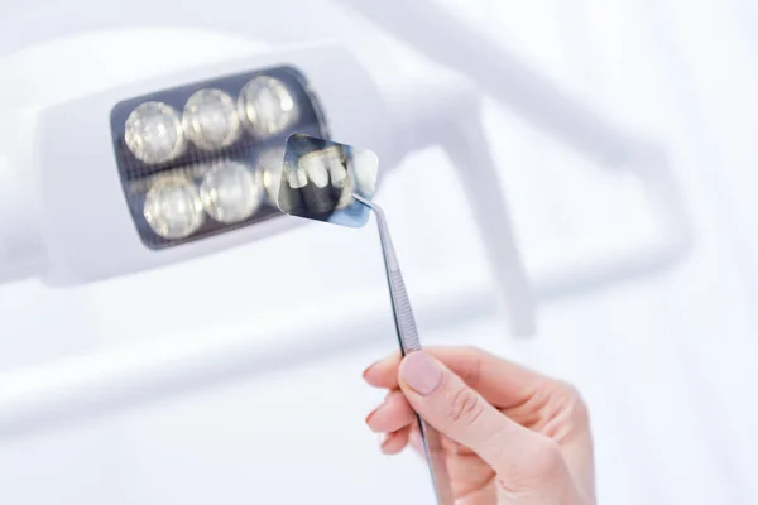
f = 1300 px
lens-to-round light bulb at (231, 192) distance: 0.917 meters.
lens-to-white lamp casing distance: 0.848 meters.
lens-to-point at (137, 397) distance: 1.025 meters.
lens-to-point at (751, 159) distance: 1.364 meters.
